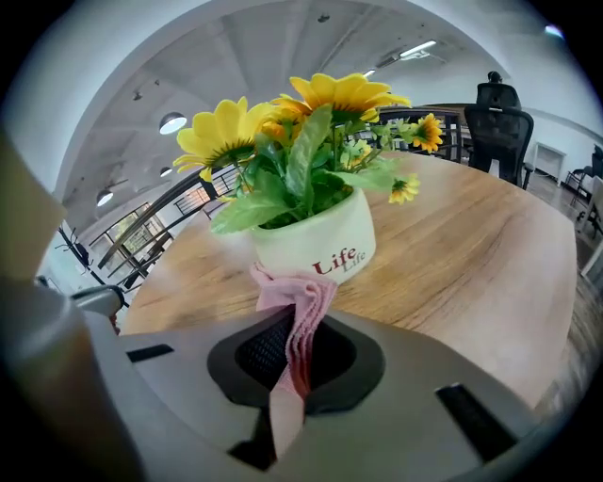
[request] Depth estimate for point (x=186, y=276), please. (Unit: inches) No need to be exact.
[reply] 9 inches
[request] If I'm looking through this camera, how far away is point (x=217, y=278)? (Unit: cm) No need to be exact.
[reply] 20 centimeters
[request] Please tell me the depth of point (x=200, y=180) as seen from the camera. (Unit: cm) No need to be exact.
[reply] 82 centimeters
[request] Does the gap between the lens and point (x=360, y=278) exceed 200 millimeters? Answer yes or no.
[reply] no
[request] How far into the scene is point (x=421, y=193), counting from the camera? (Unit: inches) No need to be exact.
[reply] 8 inches
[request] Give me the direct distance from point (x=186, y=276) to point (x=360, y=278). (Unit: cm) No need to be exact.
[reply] 31 centimeters
